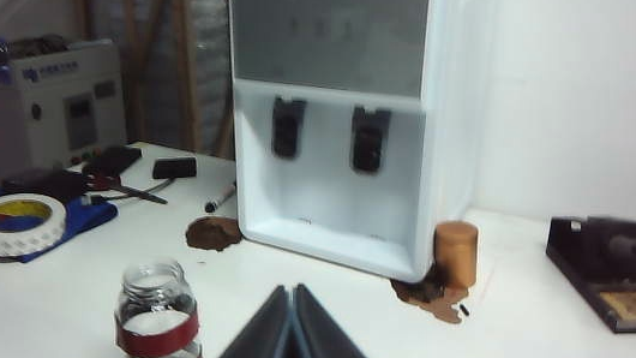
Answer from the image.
### A gripper starting at the camera moves straight at a fixed speed. Which of the short brown cylinder at pixel (456, 238) or the bottle at pixel (157, 318) takes more time to reach?
the short brown cylinder

### To push the short brown cylinder at pixel (456, 238) toward the bottle at pixel (157, 318), should I put my hand on the left or right side of the short brown cylinder at pixel (456, 238), as seen from the camera?
right

### A robot must reject the incorrect claim about distance to the camera. Which does it reject: the bottle at pixel (157, 318) is nearer or the short brown cylinder at pixel (456, 238) is nearer?
the short brown cylinder is nearer

